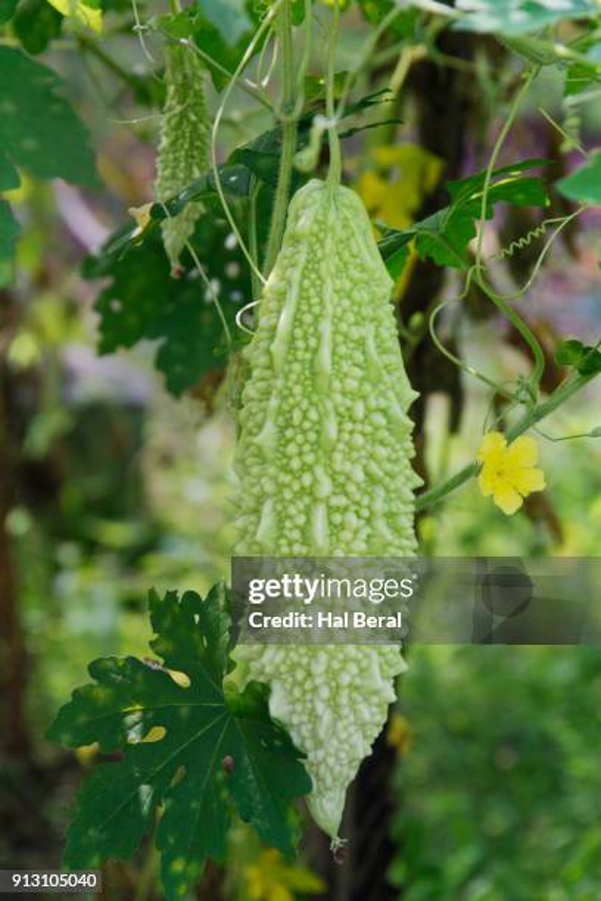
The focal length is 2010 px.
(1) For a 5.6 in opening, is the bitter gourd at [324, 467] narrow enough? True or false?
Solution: True.
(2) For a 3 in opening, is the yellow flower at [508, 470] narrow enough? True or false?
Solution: True.
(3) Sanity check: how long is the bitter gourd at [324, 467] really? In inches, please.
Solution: Approx. 8.7 in.
